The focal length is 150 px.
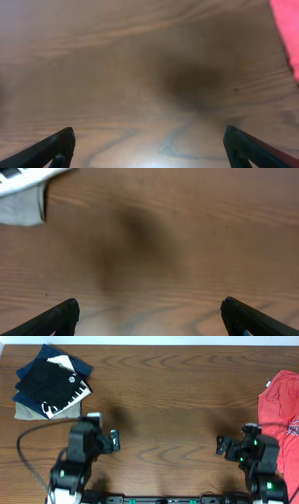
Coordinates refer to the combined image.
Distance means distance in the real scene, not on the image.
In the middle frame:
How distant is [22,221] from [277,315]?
0.50m

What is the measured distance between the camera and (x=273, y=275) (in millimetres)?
323

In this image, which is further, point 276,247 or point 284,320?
point 276,247

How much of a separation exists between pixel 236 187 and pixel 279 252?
7.21 inches

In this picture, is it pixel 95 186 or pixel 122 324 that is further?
pixel 95 186

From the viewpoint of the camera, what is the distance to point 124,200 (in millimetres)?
305

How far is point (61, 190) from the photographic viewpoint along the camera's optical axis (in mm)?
286

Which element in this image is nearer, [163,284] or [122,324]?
[122,324]

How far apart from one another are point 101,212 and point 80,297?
159 millimetres

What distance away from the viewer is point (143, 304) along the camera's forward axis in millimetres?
258

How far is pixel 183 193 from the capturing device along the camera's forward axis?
33.8 cm

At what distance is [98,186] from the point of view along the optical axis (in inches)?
11.95

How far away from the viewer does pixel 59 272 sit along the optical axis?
24.7 cm

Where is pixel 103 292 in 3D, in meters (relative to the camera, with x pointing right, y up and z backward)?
(-0.078, -0.067, -0.252)

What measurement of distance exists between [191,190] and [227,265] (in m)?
0.18

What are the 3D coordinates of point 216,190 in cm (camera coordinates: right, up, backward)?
(15.7, 14.8, -35.8)

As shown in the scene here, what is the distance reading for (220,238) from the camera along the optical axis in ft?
1.06

